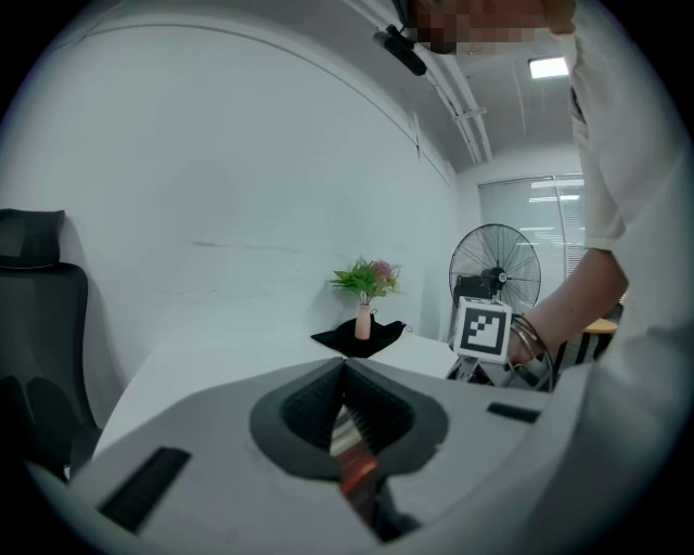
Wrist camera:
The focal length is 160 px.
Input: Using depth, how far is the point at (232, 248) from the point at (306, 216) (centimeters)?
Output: Estimated: 27.7 centimeters.
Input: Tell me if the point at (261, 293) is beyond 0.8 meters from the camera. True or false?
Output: false
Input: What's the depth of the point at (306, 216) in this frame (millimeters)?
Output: It's about 570 millimeters away.
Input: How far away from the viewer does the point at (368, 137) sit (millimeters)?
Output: Around 775 millimeters.
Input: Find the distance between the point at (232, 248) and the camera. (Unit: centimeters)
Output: 42.2 centimeters, roughly.
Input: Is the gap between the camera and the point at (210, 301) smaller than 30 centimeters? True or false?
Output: false
